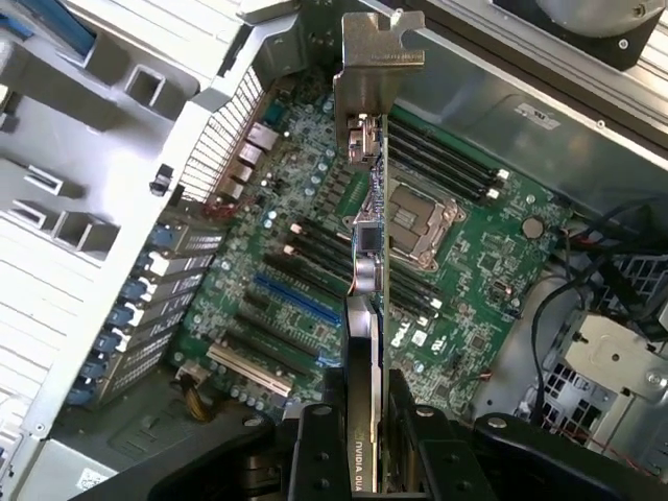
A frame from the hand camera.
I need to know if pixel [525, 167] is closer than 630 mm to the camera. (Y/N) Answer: Y
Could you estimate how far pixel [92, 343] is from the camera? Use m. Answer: Somewhere near 0.250 m.
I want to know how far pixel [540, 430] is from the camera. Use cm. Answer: 10.2 cm from the camera.
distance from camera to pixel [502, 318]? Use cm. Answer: Pixel [502, 318] sits about 39.9 cm away.
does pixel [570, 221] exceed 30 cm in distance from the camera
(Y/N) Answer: Y
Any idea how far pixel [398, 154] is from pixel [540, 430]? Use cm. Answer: 31.8 cm
